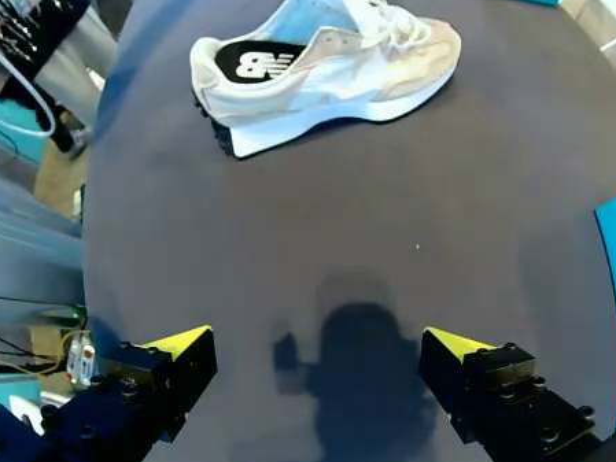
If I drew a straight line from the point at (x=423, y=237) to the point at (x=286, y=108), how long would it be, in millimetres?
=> It comes to 171 mm.
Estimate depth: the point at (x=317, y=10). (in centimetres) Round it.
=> Roughly 22 cm.
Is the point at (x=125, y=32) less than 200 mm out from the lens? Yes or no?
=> no
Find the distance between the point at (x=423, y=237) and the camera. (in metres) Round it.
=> Depth: 0.25 m.
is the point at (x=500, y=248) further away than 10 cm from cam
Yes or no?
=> yes
